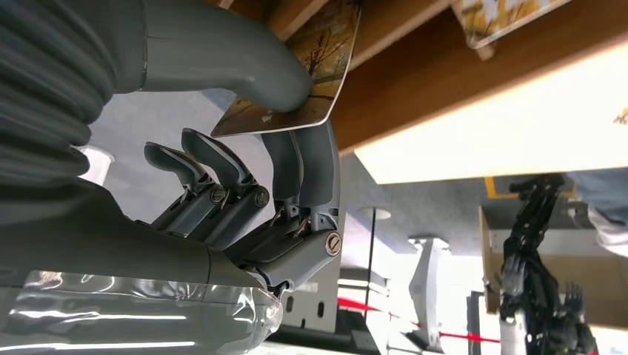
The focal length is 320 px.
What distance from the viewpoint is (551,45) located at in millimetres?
101

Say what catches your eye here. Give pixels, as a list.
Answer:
- picture card [335, 44]
